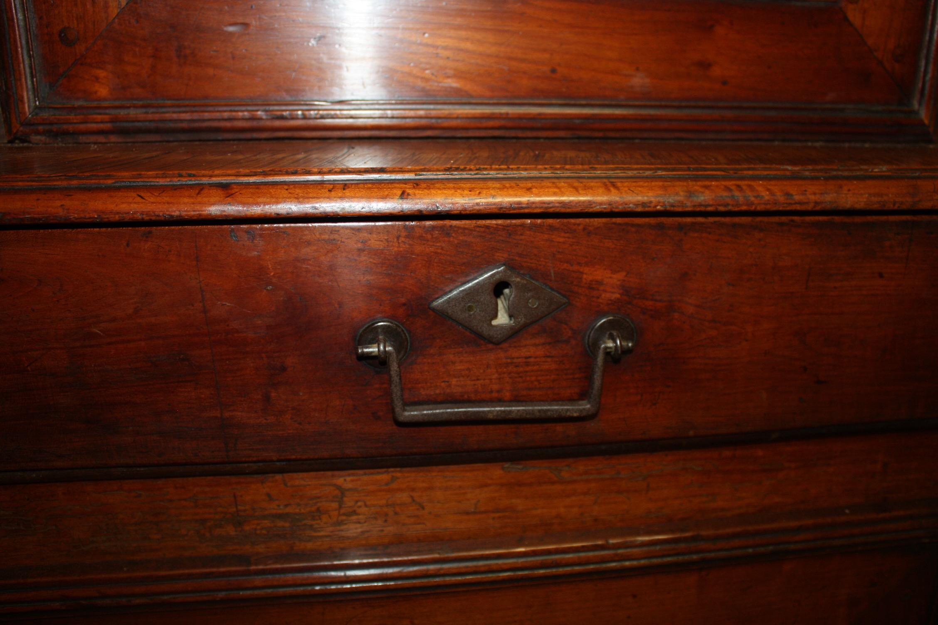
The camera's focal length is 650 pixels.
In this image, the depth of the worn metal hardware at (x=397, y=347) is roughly 28.8 cm.
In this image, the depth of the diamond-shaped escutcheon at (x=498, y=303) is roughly 29.8 cm.
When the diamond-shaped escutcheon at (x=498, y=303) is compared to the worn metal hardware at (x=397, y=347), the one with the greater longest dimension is the worn metal hardware.
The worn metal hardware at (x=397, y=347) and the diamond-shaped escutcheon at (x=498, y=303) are 5.0 cm apart.
